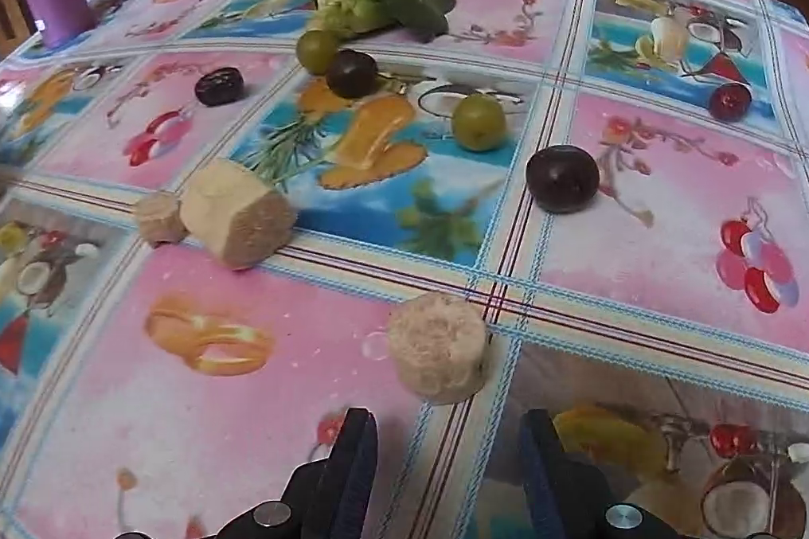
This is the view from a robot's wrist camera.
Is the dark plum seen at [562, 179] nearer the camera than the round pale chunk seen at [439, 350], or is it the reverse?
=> The round pale chunk.
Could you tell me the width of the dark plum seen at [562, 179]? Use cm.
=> About 2.8 centimetres.
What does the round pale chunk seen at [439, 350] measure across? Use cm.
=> About 2.8 centimetres.
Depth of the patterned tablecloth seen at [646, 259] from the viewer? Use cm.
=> About 16.9 centimetres.
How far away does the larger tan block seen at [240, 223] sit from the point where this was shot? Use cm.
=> About 14.9 centimetres.
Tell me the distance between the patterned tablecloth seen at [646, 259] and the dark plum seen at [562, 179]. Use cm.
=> About 4.3 centimetres.
